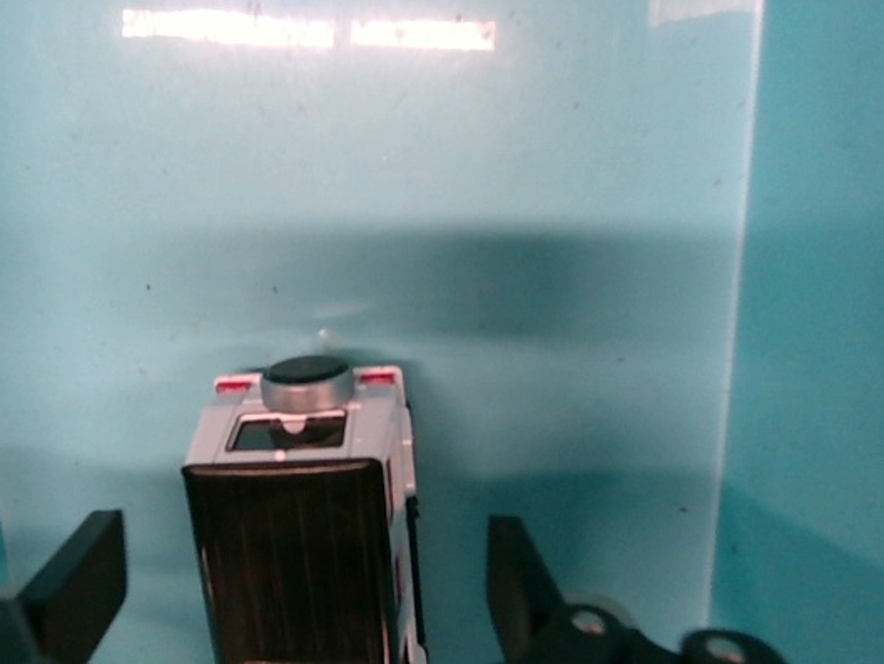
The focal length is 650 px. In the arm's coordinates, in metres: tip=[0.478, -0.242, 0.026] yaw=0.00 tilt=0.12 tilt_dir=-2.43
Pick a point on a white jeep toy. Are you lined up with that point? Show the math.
White jeep toy: pixel (309, 556)
Going straight down, the gripper lands at: (312, 534)
Offset right in the picture: about 0.004 m
Offset up in the picture: about 0.011 m, ignoring height (the point only appears below the landing spot because of the viewpoint)
Picture right, in the arm's axes = (cos(yaw), sin(yaw)) = (cos(0.00), sin(0.00)) = (1.000, 0.000)
Picture up, in the arm's axes = (-sin(yaw), cos(yaw)) = (0.000, 1.000)
Move = offset right * picture right + offset up * picture up = 0.004 * (1.000, 0.000) + 0.011 * (0.000, 1.000) = (0.004, 0.011) m
New position = tip + move = (0.478, -0.242) + (0.004, 0.011) = (0.482, -0.231) m
Distance to move = sqrt(0.004^2 + 0.011^2) = 0.012 m
Lined up (within 0.02 m)? 0.012 < 0.02, so yes
